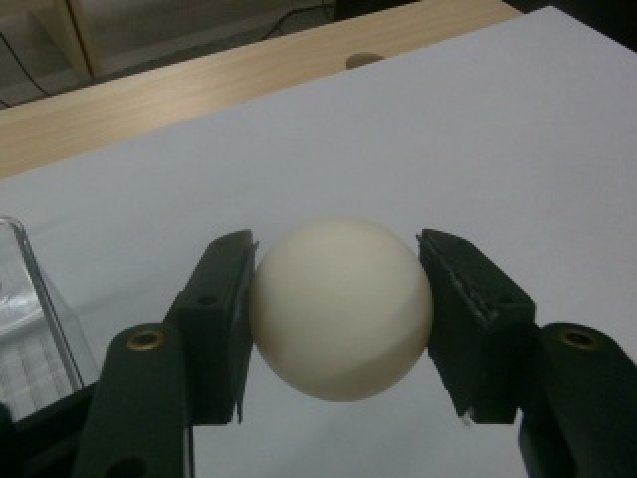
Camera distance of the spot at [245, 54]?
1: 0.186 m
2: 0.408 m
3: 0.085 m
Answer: 2
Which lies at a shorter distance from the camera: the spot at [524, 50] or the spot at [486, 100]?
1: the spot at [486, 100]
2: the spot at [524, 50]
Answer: 1
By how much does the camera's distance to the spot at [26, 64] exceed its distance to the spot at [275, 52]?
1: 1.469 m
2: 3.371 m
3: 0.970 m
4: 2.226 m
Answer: 3
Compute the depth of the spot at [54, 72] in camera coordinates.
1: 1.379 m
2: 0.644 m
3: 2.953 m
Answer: 1
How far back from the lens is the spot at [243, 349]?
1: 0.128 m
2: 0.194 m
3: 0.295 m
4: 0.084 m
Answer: 4
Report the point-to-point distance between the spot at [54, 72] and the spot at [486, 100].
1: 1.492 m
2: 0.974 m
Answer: 1
